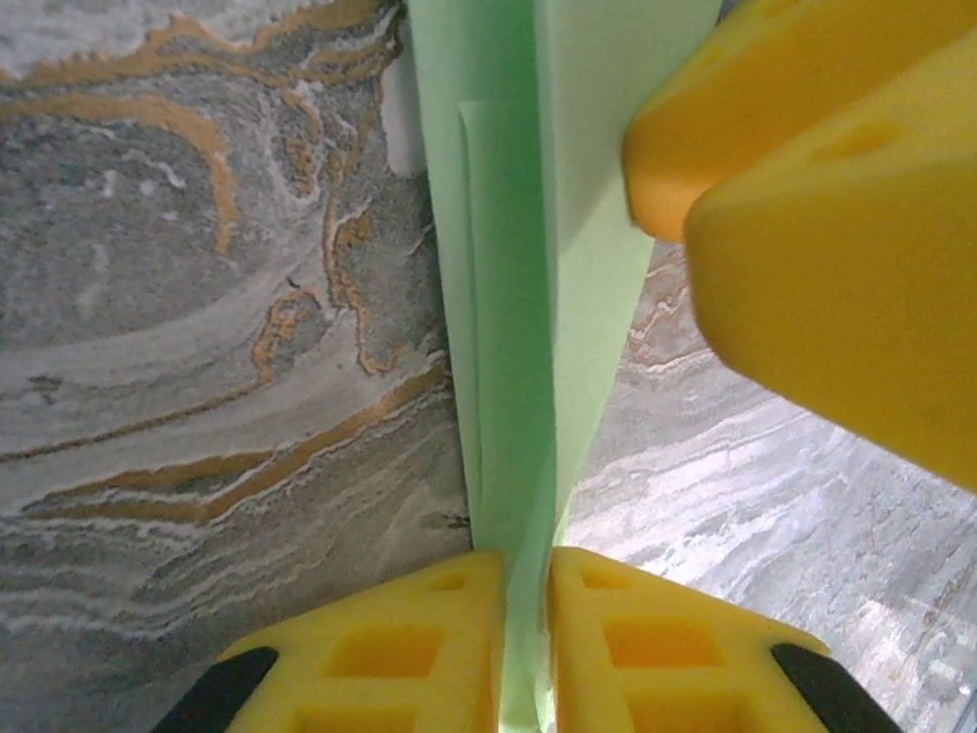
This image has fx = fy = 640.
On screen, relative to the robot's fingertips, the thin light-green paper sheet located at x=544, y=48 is higher.
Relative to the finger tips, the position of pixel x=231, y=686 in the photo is lower.
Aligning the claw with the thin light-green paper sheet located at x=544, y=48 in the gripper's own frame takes 0.1 inches to the right and 2.8 inches up.
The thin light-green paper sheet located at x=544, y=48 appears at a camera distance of 2.9 inches.
